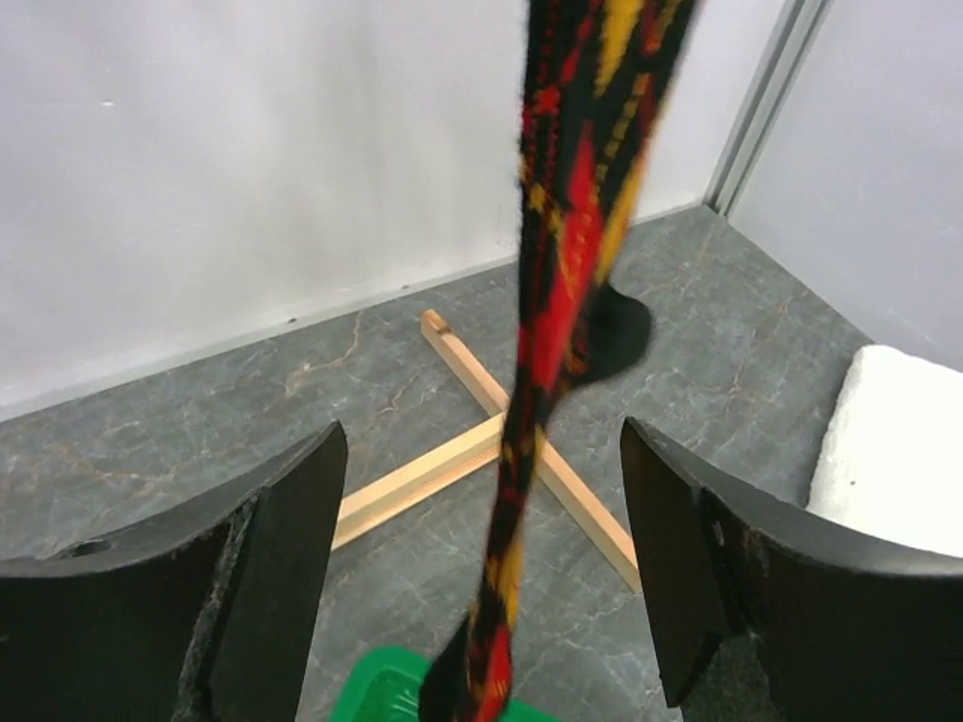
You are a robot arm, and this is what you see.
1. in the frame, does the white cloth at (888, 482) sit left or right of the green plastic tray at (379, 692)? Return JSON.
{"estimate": "right"}
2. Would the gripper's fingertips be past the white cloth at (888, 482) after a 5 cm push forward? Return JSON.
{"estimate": false}
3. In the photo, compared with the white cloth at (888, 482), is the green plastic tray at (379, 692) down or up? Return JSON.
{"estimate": "down"}
